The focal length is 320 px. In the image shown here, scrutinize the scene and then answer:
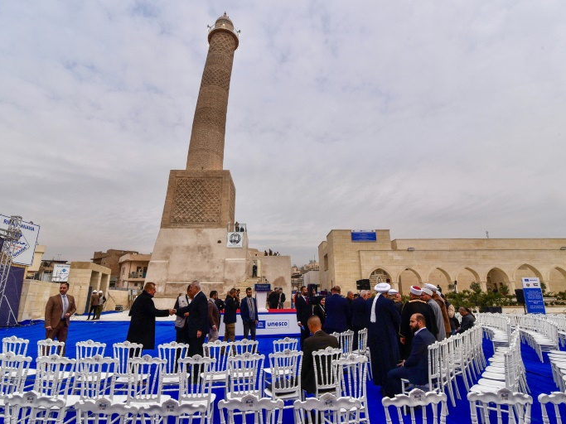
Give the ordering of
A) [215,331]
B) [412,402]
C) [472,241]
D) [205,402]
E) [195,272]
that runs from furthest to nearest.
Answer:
[472,241]
[195,272]
[215,331]
[205,402]
[412,402]

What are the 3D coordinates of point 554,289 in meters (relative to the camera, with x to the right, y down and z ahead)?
(25.56, 7.31, 30.93)

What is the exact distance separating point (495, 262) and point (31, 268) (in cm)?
3488

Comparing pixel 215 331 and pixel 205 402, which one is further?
pixel 215 331

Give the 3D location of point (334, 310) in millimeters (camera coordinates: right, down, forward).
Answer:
(867, 1685, 5493)

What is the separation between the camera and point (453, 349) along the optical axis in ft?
12.8

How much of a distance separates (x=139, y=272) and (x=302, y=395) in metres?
36.7

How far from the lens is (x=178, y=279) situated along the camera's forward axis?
15.5 meters

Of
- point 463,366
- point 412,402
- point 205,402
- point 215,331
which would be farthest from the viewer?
point 215,331

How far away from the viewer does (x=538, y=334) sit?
723 centimetres

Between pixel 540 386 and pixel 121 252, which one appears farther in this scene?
pixel 121 252

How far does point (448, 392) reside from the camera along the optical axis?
143 inches

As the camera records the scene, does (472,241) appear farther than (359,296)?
Yes

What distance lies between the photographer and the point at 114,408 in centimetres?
174

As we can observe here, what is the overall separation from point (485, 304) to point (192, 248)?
15.8m

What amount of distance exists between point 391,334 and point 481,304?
17.2 metres

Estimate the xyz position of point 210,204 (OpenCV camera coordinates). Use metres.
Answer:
(-3.91, -0.37, 17.13)

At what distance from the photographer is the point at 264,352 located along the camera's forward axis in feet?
21.6

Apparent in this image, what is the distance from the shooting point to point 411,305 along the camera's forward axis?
4.18 meters

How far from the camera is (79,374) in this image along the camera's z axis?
3.09m

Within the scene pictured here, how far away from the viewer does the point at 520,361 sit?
13.1 ft

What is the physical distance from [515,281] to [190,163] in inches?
1146

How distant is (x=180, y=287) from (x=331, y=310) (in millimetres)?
11514
